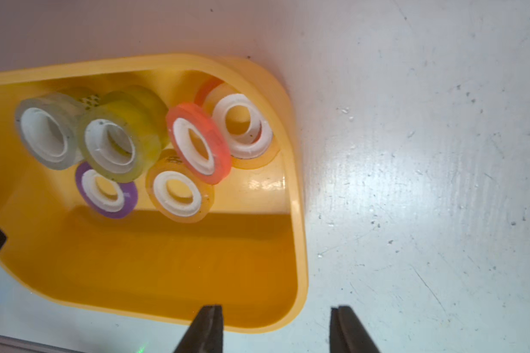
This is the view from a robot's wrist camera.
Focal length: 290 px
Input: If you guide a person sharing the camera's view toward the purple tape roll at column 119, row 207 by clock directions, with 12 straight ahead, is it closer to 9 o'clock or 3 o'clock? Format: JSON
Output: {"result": "9 o'clock"}
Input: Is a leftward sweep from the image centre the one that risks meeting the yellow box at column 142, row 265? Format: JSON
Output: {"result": "yes"}
